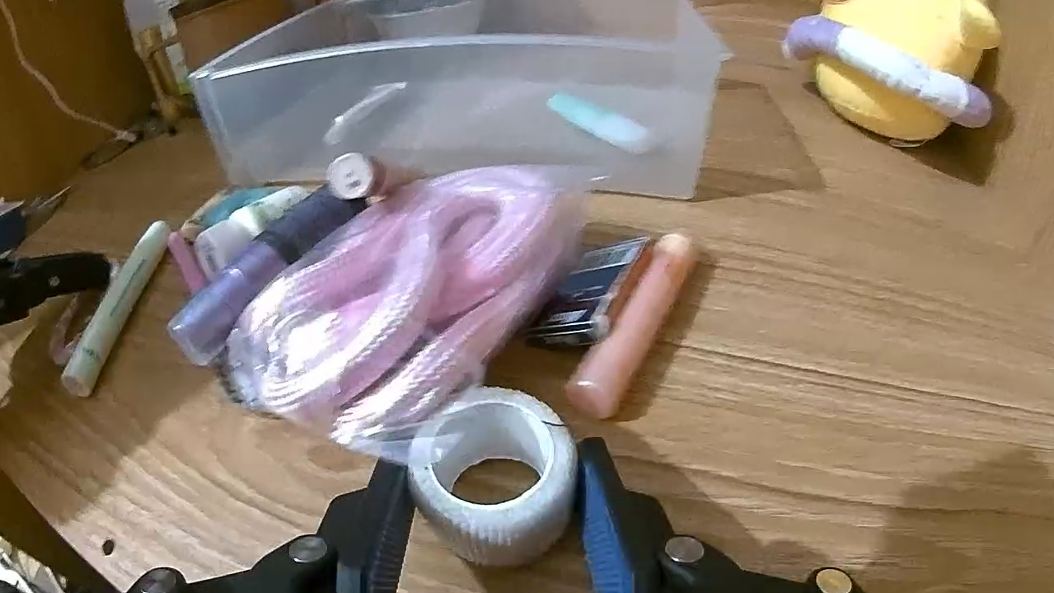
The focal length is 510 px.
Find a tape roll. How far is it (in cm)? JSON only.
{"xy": [489, 422], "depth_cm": 12.4}
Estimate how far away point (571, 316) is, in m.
0.152
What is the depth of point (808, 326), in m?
0.160
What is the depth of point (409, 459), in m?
0.110
